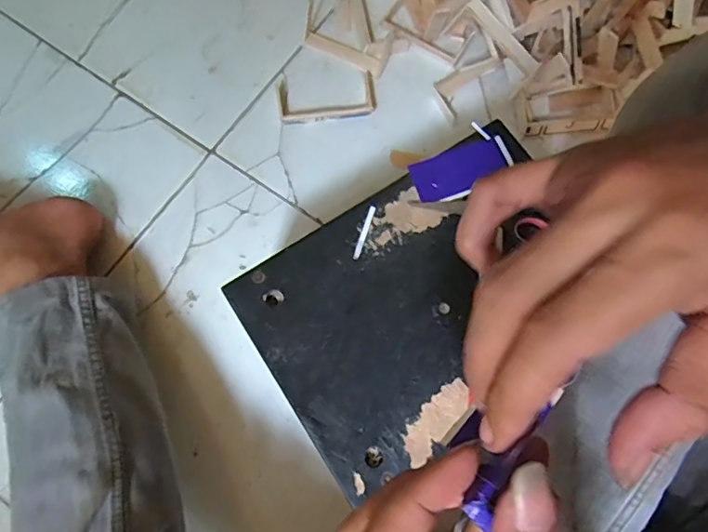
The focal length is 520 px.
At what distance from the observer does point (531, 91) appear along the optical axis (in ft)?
1.955

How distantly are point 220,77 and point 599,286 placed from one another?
0.565m

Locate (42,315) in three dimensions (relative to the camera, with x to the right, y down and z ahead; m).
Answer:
(-0.272, 0.043, 0.453)

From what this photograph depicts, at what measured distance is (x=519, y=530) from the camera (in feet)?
0.515

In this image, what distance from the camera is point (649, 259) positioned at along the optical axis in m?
0.145

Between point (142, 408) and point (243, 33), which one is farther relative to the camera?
point (243, 33)

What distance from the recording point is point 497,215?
7.83 inches

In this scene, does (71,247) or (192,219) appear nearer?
(71,247)

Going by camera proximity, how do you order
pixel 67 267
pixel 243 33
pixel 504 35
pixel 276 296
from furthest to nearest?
1. pixel 243 33
2. pixel 504 35
3. pixel 67 267
4. pixel 276 296

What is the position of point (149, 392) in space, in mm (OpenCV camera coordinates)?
(-181, 111, 460)

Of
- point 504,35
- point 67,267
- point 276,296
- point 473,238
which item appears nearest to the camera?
point 473,238

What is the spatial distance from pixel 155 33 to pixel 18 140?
0.665 ft

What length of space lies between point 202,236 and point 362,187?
0.183m

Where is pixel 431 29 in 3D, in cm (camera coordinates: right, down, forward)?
(8.9, -27.1, 59.5)

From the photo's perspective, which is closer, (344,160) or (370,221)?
(370,221)

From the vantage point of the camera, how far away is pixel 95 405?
413mm

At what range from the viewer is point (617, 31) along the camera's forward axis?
1.838ft

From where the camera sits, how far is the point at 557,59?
563 mm

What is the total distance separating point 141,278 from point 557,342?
1.587 ft

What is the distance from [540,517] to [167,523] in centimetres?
33.1

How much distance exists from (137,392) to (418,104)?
1.395 ft

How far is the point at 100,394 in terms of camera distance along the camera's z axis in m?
0.422

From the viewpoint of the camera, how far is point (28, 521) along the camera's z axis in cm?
36.0
